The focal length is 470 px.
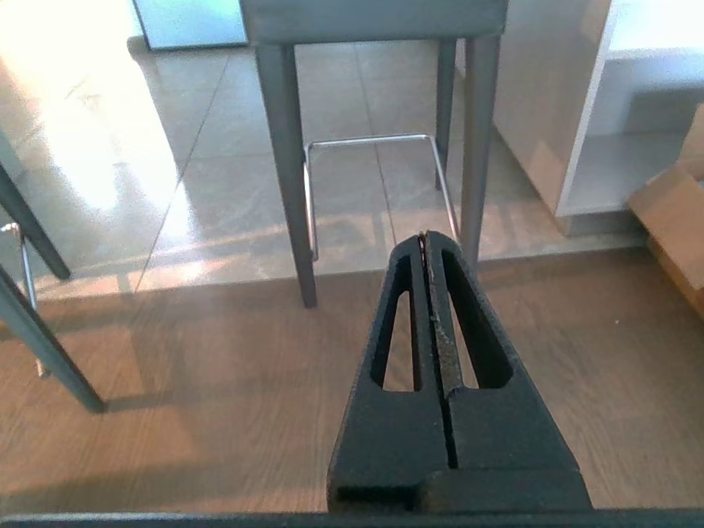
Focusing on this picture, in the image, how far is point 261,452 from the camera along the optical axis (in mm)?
790

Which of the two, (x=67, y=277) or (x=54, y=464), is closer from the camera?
(x=54, y=464)

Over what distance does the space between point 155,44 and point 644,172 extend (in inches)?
87.51

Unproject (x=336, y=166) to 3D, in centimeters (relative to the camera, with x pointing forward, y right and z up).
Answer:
(145.4, -4.3, 29.6)

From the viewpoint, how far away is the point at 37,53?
2431 mm

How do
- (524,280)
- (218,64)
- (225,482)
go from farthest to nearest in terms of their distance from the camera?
(218,64), (524,280), (225,482)

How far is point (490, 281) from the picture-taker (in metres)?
1.042

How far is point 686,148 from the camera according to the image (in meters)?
0.926

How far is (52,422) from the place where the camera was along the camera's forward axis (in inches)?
34.06

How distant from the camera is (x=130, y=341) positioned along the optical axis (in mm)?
990

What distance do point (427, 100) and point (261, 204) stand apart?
843 mm

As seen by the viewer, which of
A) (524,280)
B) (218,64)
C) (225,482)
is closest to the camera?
(225,482)

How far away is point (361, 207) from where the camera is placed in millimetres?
1286

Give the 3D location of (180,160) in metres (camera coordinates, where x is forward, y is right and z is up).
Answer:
(1.538, -0.535, 0.325)

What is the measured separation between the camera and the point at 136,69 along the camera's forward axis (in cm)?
218.7

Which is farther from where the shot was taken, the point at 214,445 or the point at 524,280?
the point at 524,280

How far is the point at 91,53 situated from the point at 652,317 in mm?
2647

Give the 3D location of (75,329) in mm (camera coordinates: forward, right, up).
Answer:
(1025, -573, -137)

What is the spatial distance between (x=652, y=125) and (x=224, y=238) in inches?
46.96

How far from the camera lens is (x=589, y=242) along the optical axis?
1.112 m

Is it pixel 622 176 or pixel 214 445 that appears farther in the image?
pixel 622 176

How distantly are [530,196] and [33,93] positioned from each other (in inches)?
79.39

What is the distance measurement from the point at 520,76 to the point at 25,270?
1.189m
